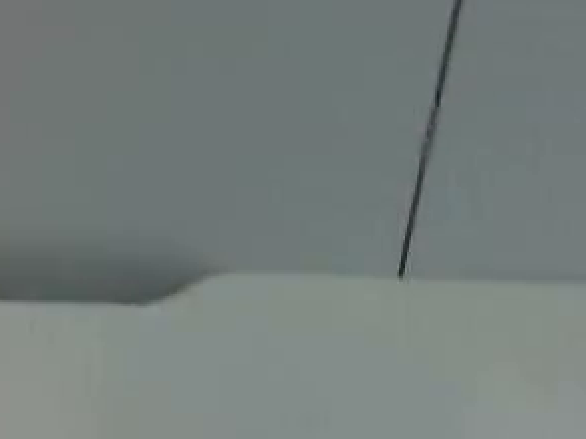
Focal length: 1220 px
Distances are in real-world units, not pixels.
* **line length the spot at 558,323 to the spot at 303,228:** 6.7 inches
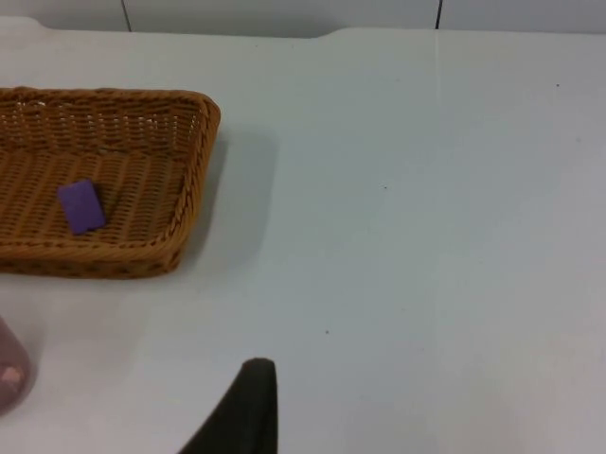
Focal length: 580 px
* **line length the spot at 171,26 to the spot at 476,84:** 15.9 inches
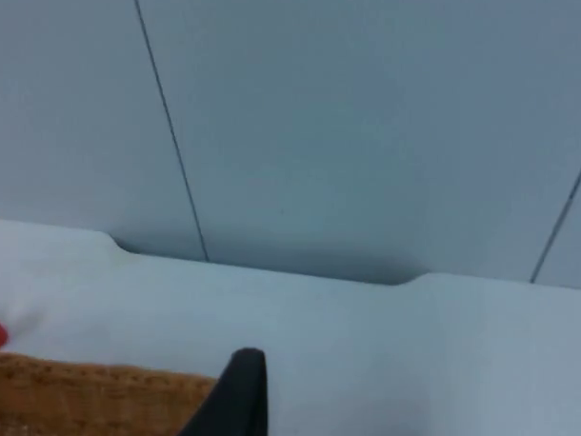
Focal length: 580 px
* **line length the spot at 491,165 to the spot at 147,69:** 13.3 inches
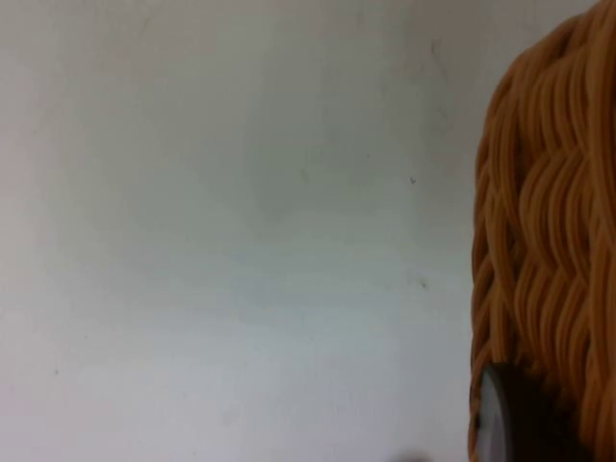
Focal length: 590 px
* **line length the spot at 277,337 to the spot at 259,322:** 0.5 inches
